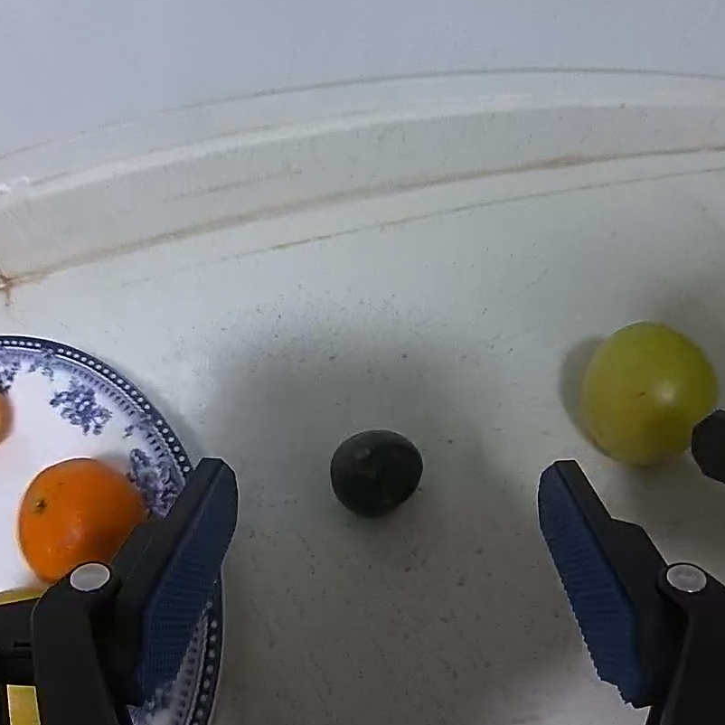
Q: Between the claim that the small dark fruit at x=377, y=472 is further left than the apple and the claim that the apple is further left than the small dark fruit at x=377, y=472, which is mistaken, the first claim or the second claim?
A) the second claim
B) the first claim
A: A
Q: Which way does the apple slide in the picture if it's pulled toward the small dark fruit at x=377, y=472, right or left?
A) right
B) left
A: B
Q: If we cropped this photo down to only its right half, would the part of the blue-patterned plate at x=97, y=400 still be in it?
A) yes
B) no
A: B
